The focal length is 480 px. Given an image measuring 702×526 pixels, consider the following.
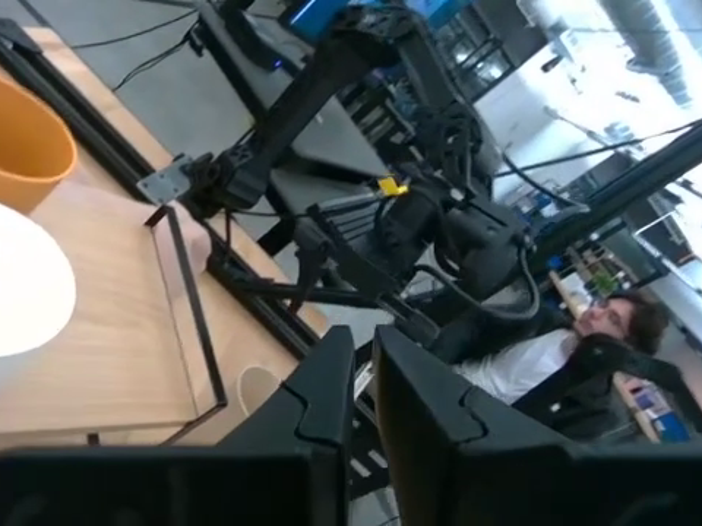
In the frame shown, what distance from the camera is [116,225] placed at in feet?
1.37

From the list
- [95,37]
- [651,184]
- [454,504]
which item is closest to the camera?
[454,504]

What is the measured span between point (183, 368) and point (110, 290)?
87 millimetres

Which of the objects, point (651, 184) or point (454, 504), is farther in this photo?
point (651, 184)

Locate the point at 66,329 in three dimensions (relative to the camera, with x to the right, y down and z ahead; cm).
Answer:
(-19.9, 4.7, 31.6)

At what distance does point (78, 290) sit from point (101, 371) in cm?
6.8

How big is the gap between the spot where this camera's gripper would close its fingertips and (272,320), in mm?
681

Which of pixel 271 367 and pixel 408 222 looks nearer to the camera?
pixel 408 222

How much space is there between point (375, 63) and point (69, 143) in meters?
0.44

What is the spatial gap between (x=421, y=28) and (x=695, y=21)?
445.3 cm

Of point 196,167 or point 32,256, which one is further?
point 196,167

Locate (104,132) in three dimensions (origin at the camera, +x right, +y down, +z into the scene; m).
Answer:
(-0.378, -0.200, 0.700)

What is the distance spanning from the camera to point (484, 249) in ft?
1.47

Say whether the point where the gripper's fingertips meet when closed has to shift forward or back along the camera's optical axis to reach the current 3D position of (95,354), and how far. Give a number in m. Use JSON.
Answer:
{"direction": "forward", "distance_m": 0.213}

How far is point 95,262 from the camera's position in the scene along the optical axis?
372 mm

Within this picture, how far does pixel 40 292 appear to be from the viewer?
220 millimetres

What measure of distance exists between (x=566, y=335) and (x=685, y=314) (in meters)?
3.74

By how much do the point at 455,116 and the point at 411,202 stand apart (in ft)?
0.32

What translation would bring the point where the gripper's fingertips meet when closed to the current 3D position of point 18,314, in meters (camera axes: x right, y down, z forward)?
(-0.156, 0.004, 0.096)

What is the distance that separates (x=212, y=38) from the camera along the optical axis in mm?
1053

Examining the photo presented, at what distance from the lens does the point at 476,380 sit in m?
1.85

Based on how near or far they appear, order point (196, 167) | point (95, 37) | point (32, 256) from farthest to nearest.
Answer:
1. point (95, 37)
2. point (196, 167)
3. point (32, 256)

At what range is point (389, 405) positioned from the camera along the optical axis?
89mm

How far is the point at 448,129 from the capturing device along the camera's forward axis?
47.7cm

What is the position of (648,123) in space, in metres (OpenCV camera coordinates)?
(2.677, -1.259, 4.426)

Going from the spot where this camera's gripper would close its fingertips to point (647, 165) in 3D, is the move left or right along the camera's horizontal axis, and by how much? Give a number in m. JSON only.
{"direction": "right", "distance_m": 0.370}

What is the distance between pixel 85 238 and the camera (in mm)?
377
